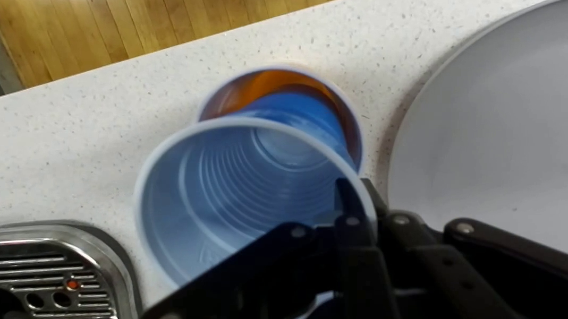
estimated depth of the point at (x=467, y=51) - 276mm
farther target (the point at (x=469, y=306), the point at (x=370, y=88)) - The point at (x=370, y=88)
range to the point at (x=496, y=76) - 282mm
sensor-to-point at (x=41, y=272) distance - 363mm
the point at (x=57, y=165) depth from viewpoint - 371mm
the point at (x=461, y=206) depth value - 318mm
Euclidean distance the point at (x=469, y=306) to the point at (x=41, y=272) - 395mm
